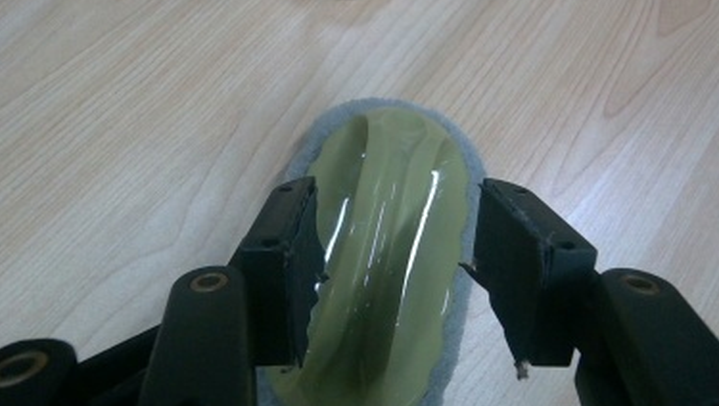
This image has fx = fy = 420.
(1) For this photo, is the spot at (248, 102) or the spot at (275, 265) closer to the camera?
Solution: the spot at (275, 265)
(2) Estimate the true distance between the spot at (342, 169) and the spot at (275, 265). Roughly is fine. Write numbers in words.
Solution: seven centimetres
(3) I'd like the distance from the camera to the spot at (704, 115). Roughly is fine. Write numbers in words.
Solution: twenty centimetres
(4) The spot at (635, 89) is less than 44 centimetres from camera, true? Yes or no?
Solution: yes
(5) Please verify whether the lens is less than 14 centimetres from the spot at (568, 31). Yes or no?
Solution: no
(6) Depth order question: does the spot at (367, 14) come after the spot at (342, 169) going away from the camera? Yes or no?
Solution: yes
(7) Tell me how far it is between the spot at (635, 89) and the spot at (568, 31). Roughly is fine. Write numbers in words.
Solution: four centimetres
